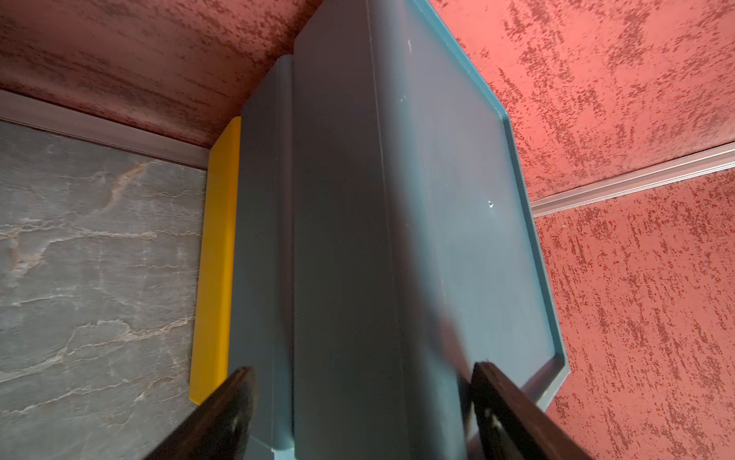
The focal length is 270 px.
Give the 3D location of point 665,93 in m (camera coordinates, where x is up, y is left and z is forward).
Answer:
(0.138, -0.321, 0.291)

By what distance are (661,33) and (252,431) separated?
0.383m

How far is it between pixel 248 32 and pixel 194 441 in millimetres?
205

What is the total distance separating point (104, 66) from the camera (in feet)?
0.605

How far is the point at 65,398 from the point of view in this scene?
0.553ft

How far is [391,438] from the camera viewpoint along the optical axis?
0.080 m

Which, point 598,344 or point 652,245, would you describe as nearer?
point 652,245

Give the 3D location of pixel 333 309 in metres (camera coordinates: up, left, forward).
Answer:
(-0.029, 0.013, 0.105)

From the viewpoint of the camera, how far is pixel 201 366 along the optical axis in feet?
0.641

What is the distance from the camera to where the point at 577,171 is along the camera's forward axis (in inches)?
19.53

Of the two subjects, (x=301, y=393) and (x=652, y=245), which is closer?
(x=301, y=393)

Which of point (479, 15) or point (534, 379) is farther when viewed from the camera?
point (479, 15)

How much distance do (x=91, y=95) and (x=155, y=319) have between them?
0.173 meters

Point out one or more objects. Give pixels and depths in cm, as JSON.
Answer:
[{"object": "yellow strip", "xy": [216, 258], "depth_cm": 20.2}]

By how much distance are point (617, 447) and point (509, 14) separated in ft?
2.489

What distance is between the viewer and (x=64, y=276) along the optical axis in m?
0.178

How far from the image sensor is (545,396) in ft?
0.468

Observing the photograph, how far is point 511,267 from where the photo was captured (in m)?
0.163
